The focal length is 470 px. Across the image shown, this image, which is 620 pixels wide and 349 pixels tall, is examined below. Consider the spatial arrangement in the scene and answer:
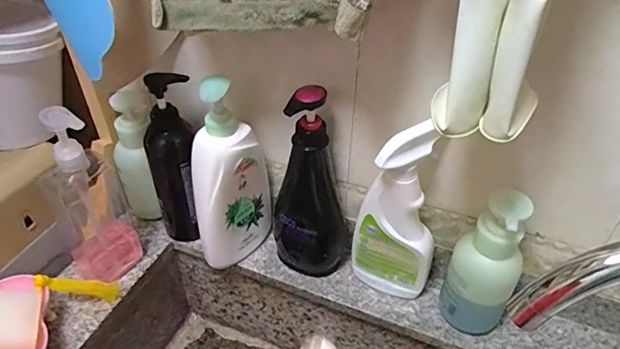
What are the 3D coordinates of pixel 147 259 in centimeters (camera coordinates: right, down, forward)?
(-23.5, 12.2, 68.3)

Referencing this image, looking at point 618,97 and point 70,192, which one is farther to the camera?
point 70,192

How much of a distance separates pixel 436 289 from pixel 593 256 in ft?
1.253

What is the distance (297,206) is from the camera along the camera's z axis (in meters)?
0.631

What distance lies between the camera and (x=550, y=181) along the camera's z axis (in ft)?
1.694

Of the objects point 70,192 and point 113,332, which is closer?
point 70,192

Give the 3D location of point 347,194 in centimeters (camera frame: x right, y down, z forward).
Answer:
(5.0, 2.7, 63.3)

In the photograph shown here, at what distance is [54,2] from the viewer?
16.82 inches

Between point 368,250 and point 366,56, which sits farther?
point 368,250

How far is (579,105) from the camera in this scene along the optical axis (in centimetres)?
45.9

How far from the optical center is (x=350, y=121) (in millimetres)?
560

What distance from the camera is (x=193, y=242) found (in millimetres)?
706

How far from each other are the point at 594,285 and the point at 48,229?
65.4 centimetres

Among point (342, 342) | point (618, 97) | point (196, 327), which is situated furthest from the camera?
point (196, 327)

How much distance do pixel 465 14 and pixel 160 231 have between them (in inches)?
21.93

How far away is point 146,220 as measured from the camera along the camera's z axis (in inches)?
29.46

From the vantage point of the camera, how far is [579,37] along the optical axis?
0.418m

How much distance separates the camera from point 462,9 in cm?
33.6

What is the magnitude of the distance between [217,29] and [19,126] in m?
0.380

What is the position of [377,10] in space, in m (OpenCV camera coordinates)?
(0.067, -0.163, 0.469)

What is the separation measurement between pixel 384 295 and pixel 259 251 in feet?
0.625

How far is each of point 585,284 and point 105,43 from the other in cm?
43.2

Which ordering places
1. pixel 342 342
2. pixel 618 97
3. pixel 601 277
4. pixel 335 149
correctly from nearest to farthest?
1. pixel 601 277
2. pixel 618 97
3. pixel 335 149
4. pixel 342 342
